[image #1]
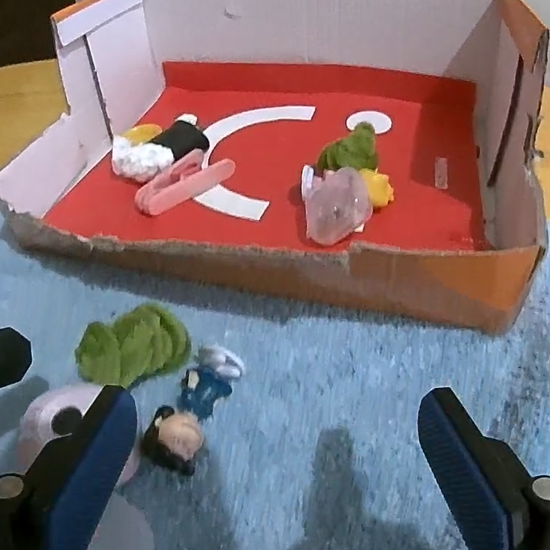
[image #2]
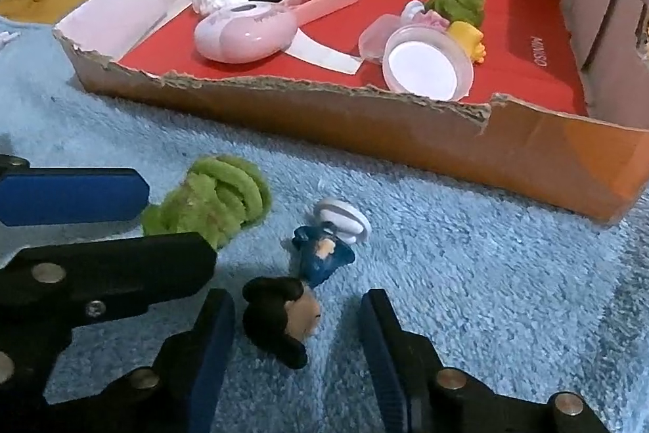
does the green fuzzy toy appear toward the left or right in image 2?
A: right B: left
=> B: left
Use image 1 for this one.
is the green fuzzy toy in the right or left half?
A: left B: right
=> A: left
